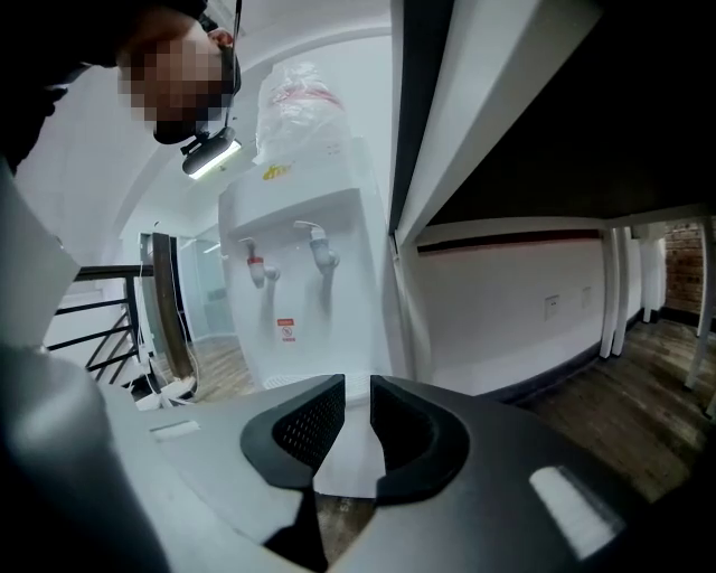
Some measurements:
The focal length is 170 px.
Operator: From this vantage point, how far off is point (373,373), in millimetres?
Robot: 258 mm
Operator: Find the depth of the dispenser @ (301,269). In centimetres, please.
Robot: 26.3 cm
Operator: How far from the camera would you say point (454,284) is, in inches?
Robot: 19.0 in
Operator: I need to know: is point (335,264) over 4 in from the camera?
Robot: Yes
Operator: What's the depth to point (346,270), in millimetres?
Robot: 252 mm
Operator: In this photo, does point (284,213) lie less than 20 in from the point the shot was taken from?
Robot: Yes
